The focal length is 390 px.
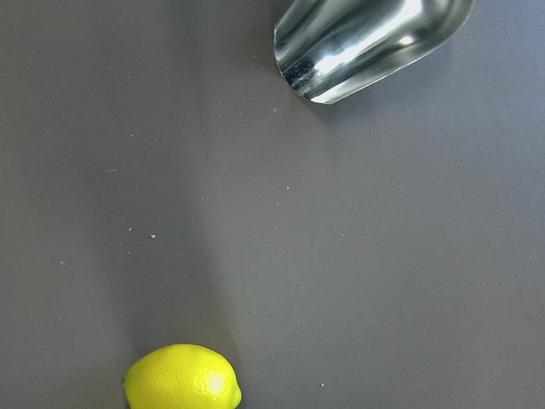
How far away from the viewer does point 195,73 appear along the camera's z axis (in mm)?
304

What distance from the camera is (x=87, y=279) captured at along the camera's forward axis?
329mm

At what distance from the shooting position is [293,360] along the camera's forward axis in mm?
344

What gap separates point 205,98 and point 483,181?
0.233 meters

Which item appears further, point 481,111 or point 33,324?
point 33,324

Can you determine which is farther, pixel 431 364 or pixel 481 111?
pixel 431 364

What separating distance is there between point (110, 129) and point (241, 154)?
4.12 inches

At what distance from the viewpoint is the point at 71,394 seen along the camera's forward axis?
0.346 meters

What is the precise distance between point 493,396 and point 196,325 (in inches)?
10.77

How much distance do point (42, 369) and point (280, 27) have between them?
0.346m

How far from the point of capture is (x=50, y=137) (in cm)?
31.0

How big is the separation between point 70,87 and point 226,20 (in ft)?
0.430

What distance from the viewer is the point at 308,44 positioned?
0.936 feet

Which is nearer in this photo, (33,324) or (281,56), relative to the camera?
(281,56)

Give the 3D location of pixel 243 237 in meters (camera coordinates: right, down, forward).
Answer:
(-0.025, 0.028, 0.326)

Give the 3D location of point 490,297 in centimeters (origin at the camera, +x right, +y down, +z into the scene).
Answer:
(18.7, 8.1, 33.8)

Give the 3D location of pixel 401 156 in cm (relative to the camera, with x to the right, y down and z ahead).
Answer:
(10.3, -3.8, 31.7)

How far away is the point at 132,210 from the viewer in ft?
1.052

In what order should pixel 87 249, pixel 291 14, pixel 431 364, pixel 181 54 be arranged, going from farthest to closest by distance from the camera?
pixel 431 364 → pixel 87 249 → pixel 181 54 → pixel 291 14

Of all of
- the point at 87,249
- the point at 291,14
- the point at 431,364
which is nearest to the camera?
the point at 291,14

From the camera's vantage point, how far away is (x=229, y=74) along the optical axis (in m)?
0.305

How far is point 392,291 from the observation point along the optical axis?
335 millimetres
